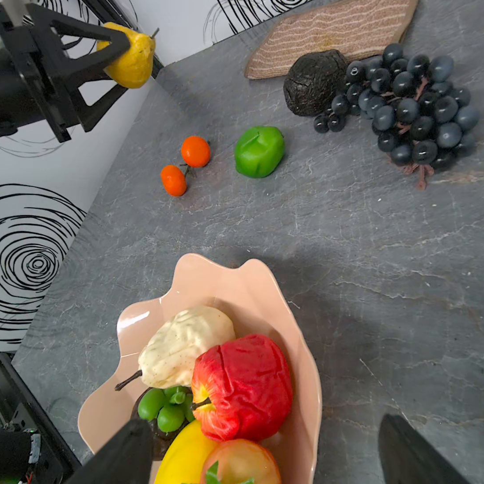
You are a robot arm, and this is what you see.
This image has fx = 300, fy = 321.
Determine the axial distance between the fingertips and the yellow lemon seen at column 181, row 468. (in millimetres)
Answer:
About 61 millimeters.
Is the yellow lemon seen at column 181, row 468 higher or lower than the gripper's aim point in the wrist camera, and by what distance? (in millimetres)
Answer:
123 millimeters down.
Looking down the gripper's axis, how far ahead of the tips is the fruit bowl seen at column 242, row 291? (in millimetres)
Answer:
About 173 millimeters.
Is the gripper currently to the right of the fruit bowl seen at column 242, row 291, so that it must move left?
Answer:
Yes.
Need the left-right offset of the yellow lemon seen at column 181, row 468 wrt the fingertips. (in millimetres)
Answer:
55 millimeters left.
